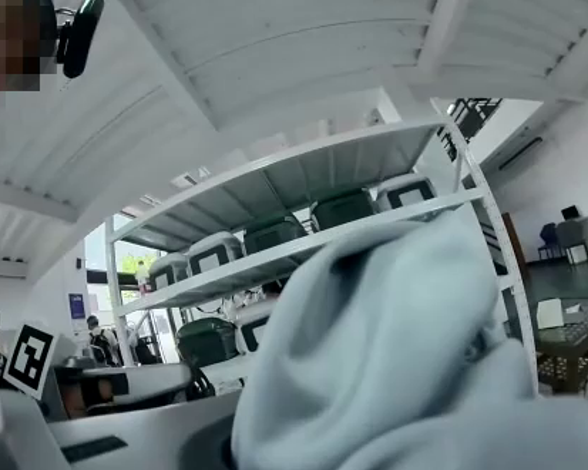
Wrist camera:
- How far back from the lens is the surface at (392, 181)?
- It's about 1.047 m away.
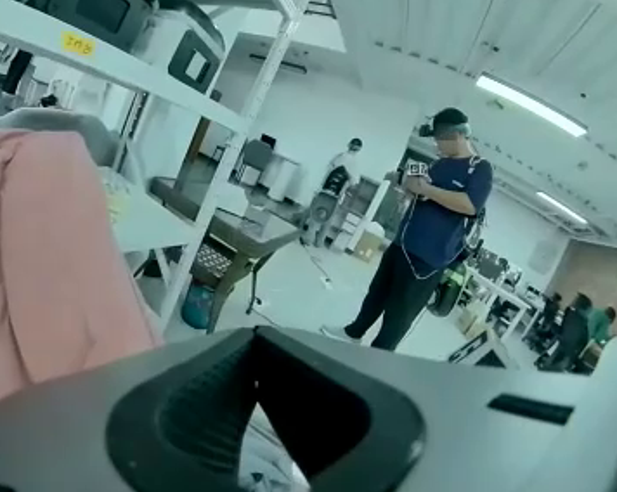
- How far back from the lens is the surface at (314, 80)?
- It's about 3.963 m away.
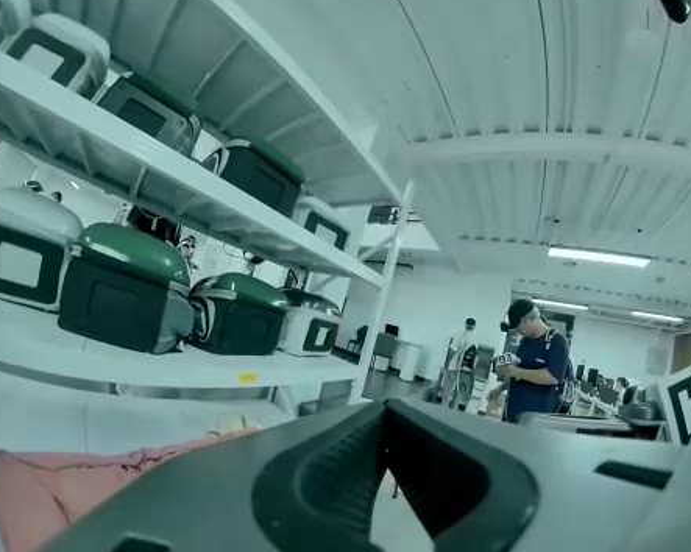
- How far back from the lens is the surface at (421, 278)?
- It's about 4.707 m away.
